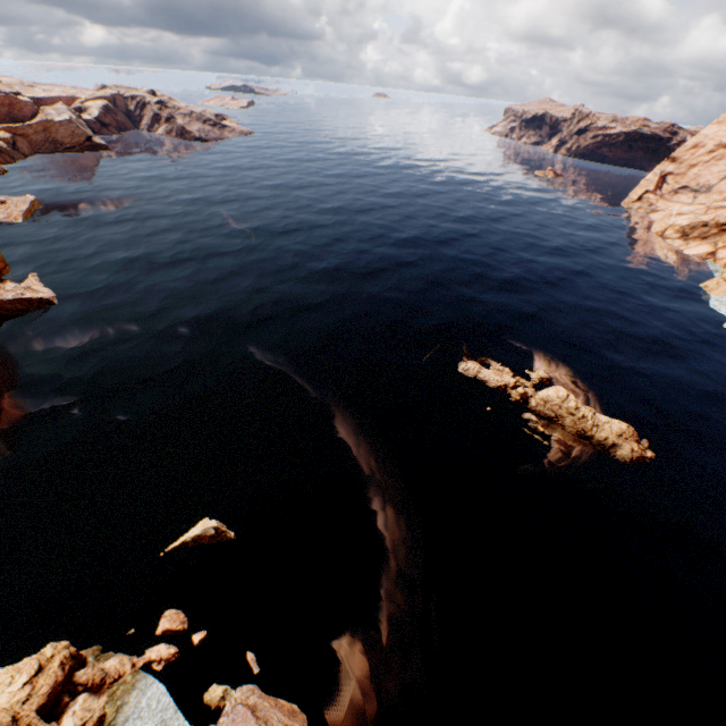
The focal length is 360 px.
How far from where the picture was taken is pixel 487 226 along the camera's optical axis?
73.6m

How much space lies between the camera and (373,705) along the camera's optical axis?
17766mm

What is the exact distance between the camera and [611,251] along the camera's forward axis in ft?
223

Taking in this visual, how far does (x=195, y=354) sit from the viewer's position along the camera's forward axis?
36750 mm

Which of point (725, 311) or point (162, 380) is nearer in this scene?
point (162, 380)

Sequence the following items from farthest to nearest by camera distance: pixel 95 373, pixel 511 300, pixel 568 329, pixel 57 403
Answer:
pixel 511 300, pixel 568 329, pixel 95 373, pixel 57 403

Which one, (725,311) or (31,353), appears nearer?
(31,353)

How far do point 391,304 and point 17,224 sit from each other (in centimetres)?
6148

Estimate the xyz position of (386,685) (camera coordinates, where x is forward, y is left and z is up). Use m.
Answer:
(18.36, -1.18, -16.32)

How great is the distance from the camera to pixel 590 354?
41844mm

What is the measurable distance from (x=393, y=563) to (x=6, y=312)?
46.3m

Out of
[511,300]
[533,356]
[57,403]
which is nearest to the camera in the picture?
[57,403]

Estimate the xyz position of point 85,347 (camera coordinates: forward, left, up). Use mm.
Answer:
(36281, 27721, 1531)

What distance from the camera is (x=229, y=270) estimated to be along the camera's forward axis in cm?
5103

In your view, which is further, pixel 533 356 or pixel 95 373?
pixel 533 356

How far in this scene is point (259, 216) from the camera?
68438 millimetres

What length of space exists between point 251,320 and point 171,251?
75.7ft

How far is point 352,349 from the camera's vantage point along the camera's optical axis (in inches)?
1544

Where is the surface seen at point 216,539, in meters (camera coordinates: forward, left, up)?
(22.98, 9.30, -11.17)

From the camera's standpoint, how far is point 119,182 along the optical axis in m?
78.1

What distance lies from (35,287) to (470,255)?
2382 inches

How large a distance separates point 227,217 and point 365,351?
45231mm

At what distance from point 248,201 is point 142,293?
38.8 meters
